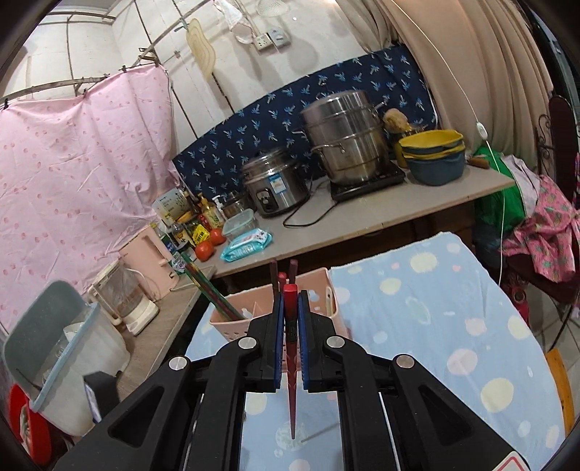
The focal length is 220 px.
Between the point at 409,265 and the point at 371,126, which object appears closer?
the point at 409,265

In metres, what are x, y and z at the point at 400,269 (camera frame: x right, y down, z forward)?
(0.233, 0.056, 0.437)

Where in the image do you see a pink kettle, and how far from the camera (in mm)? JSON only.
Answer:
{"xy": [144, 253], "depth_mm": 673}

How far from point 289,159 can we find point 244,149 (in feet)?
1.130

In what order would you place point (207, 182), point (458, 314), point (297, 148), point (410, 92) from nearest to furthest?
point (458, 314)
point (410, 92)
point (297, 148)
point (207, 182)

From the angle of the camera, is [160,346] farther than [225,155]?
No

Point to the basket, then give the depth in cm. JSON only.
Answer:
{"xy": [232, 325], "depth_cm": 29.6}

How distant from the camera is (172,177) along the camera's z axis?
1.201m

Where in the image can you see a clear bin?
(61, 358)

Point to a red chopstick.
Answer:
(290, 362)

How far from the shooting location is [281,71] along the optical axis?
37.12 inches

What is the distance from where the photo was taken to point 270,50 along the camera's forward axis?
87.8cm

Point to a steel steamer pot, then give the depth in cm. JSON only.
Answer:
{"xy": [344, 137], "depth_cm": 67.1}

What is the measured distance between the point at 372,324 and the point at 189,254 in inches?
34.01

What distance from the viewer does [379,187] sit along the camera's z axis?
0.741m

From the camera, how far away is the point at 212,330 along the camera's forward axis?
50.6 centimetres

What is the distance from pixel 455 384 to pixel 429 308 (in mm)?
151

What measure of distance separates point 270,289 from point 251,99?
113.4cm

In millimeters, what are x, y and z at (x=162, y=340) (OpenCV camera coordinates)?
(-345, 259, 489)

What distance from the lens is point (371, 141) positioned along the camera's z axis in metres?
0.682

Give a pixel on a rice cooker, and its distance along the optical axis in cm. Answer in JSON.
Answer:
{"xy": [274, 184], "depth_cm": 88.3}

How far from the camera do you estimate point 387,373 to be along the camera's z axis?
6.6 cm

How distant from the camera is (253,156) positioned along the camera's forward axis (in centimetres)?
112.5
